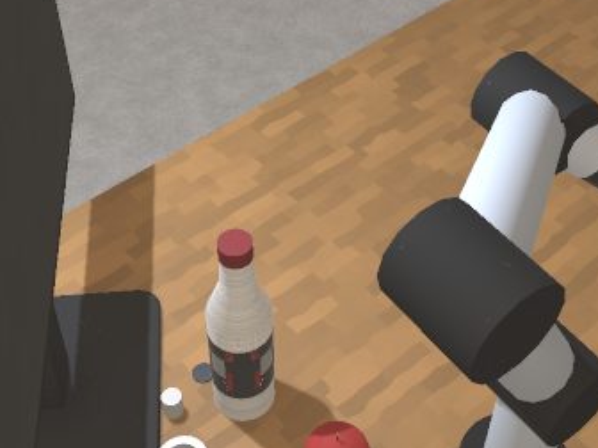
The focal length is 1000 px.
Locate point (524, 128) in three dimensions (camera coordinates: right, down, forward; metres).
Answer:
(0.176, -0.074, 0.768)

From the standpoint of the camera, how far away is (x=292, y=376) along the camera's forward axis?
101.9 cm

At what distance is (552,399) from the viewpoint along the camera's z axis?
763 mm

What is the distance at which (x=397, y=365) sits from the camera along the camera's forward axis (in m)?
1.027

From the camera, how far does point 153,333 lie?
1041 millimetres

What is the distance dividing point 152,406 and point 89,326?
11.9 cm

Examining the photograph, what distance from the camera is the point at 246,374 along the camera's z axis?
92.5 centimetres

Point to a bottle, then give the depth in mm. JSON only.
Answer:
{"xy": [241, 333], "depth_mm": 880}

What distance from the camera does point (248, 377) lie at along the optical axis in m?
0.930

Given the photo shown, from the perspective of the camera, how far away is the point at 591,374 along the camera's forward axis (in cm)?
76.4

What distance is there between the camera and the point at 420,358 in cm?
103.2

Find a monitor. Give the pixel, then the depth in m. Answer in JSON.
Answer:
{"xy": [2, 253], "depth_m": 0.714}

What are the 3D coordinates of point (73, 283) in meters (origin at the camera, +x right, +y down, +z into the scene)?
(-0.243, 0.064, 1.096)

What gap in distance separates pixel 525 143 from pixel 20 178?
1.282ft
